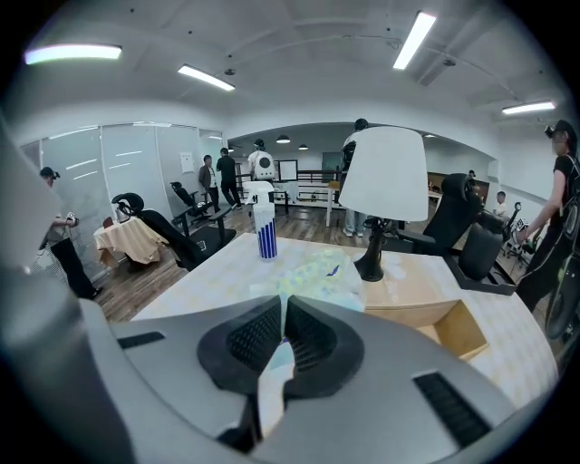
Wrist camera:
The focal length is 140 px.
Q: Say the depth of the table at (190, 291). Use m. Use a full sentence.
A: The depth of the table at (190, 291) is 0.299 m.
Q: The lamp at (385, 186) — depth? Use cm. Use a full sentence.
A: In this image, the depth of the lamp at (385, 186) is roughly 22.2 cm.
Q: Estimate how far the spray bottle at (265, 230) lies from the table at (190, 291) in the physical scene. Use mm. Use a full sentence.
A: The table at (190, 291) and the spray bottle at (265, 230) are 269 mm apart.
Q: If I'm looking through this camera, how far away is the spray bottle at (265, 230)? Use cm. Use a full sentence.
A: The distance from the camera to the spray bottle at (265, 230) is 37.7 cm.
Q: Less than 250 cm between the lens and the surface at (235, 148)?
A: nope
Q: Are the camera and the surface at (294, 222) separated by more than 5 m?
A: nope
